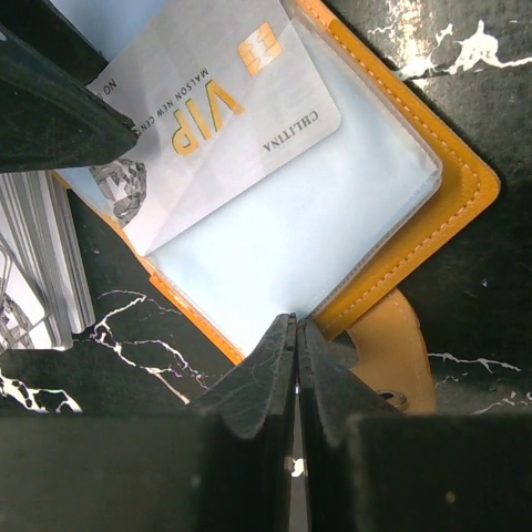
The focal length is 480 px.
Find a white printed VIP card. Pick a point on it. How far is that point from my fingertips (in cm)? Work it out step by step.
Where the fingertips would meet: at (295, 327), depth ~ 14.9 cm
White printed VIP card: at (215, 83), depth ~ 13.0 cm
Ahead = object depth - fingertip depth = 13.0 - 14.9 = -1.9 cm
Right of the fingertips ~ -2.1 cm
Down from the fingertips ~ -6.9 cm
Total distance = sqrt(ahead**2 + right**2 + down**2) = sqrt((-1.9)**2 + (-2.1)**2 + (-6.9)**2) = 7.5 cm
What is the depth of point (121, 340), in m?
0.196
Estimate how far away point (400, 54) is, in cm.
11.8
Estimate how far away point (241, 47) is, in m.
0.125
